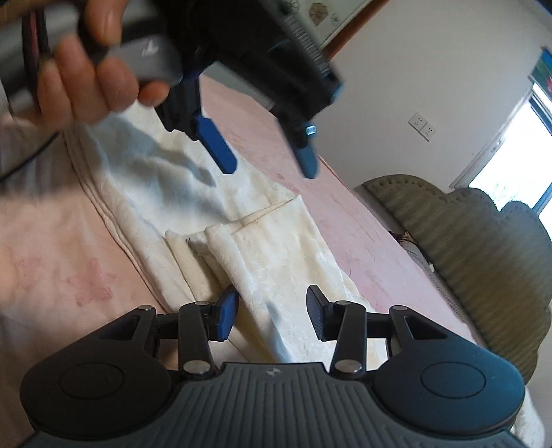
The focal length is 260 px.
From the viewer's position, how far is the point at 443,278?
128.4cm

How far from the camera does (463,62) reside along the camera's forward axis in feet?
3.352

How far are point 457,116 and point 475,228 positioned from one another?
2.208ft

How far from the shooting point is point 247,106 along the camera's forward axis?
0.706 metres

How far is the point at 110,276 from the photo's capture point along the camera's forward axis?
0.134 metres

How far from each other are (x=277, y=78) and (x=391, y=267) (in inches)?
21.45

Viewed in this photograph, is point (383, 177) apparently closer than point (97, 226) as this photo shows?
No

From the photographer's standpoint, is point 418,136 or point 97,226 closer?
point 97,226

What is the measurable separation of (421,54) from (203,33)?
1.749m

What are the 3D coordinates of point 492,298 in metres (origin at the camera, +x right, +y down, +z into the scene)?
(1.355, 0.416, 1.140)

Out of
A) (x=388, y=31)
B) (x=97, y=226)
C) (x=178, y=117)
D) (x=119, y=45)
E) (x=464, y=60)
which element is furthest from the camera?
(x=388, y=31)

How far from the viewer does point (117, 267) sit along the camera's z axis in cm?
14.2

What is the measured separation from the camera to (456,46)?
101.4 centimetres

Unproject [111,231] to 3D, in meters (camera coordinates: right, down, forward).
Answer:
(-0.112, 0.000, 0.152)

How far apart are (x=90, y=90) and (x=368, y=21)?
1.933 metres

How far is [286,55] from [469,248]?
157.0 cm

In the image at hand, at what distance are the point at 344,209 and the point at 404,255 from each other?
28.9 centimetres

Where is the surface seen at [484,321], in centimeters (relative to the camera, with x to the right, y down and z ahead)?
(134.7, 57.4, 117.8)

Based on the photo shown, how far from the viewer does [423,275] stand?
0.738 m

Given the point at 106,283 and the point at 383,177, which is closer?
the point at 106,283

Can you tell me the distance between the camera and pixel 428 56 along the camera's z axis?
1130mm

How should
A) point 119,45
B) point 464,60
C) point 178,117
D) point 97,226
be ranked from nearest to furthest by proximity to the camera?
point 119,45
point 97,226
point 178,117
point 464,60

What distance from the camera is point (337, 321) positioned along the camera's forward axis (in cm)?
9.8
